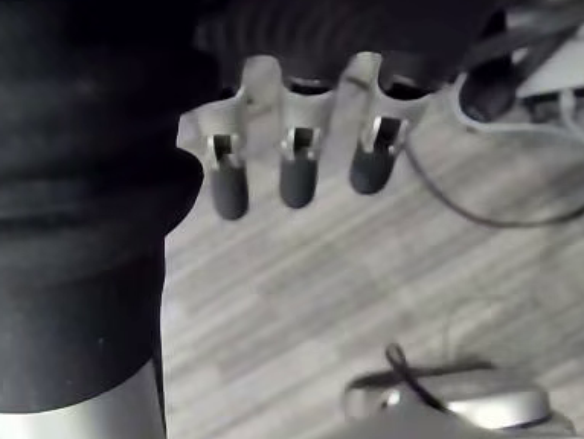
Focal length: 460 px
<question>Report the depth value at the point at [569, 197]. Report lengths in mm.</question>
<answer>588 millimeters.</answer>
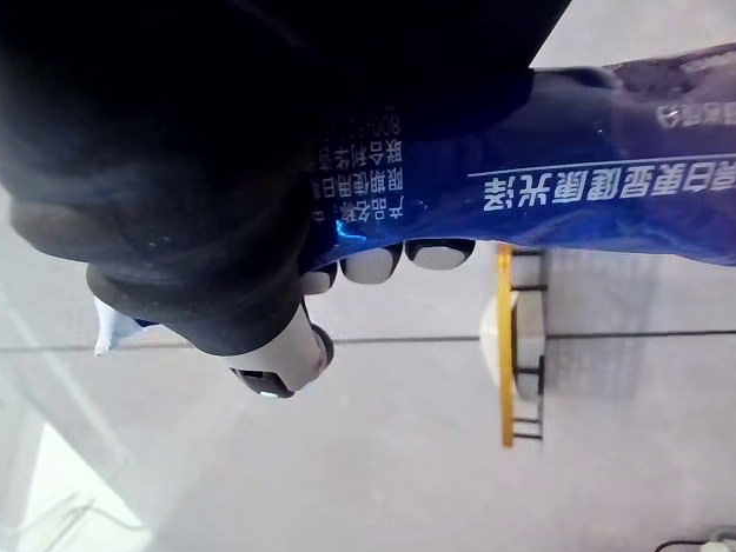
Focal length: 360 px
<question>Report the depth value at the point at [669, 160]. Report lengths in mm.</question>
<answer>89 millimeters.</answer>
